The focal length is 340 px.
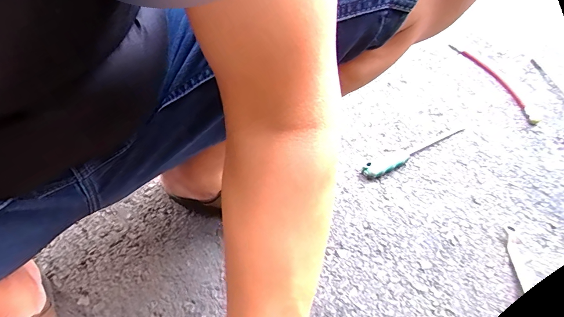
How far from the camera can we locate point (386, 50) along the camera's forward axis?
0.258 metres

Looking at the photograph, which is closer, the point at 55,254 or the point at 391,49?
the point at 391,49

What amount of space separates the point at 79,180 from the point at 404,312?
41.3cm

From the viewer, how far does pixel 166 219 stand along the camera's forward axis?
20.54 inches

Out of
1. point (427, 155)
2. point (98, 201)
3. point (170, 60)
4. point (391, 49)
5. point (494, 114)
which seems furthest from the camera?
point (494, 114)

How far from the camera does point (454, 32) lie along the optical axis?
0.852 m

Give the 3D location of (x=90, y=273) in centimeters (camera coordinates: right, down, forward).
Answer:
(-25.8, 15.5, 46.2)

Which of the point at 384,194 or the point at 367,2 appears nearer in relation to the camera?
the point at 367,2

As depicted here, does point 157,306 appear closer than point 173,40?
No

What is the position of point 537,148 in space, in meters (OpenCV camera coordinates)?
(0.497, -0.019, 0.667)

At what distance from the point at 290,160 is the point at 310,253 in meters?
0.063

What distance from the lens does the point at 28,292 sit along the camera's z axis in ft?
1.194

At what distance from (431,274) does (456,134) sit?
1.032 feet

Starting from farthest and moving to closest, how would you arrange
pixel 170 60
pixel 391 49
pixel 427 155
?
pixel 427 155, pixel 170 60, pixel 391 49

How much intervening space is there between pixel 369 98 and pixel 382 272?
391 millimetres

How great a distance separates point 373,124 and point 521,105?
1.108 feet

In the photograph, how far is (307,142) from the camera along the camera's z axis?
199 millimetres

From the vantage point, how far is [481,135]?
0.688 m

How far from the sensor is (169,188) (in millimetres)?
505

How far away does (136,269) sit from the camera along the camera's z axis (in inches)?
18.53

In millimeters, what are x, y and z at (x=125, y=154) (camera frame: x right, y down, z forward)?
(-138, -3, 302)

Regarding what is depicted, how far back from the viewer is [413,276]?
48.5 cm

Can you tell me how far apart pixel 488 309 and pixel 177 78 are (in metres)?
0.484
